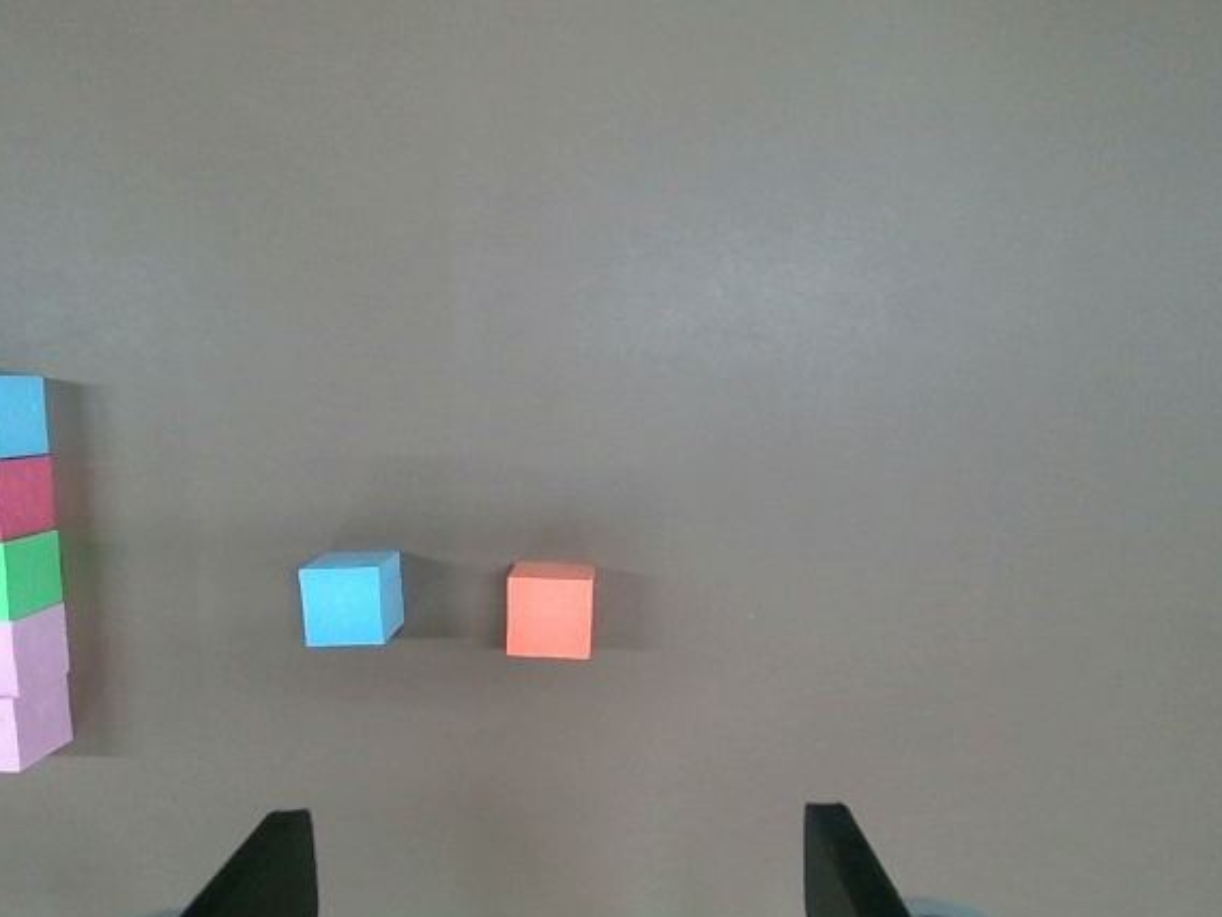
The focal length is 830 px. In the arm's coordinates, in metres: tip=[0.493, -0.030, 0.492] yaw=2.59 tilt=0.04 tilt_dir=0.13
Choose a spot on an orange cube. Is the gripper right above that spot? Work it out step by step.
Orange cube: at (550, 595)
Where the gripper would land: (615, 505)
Offset right in the picture ≈ -0.046 m
Offset up in the picture ≈ -0.059 m
Picture right, in the arm's axes = (cos(yaw), sin(yaw)) = (cos(2.59), sin(2.59)) = (-0.852, 0.524)
Picture up, in the arm's axes = (-sin(yaw), cos(yaw)) = (-0.524, -0.852)
Move = offset right × picture right + offset up × picture up = -0.046 × (-0.852, 0.524) + (-0.059) × (-0.524, -0.852) = (0.070, 0.026) m
Goal = tip + move = (0.493, -0.030) + (0.070, 0.026) = (0.563, -0.004) m
Distance to move = √(0.070² + 0.026²) = 0.075 m
Lined up (within 0.02 m)? 0.075 ≥ 0.02, so no
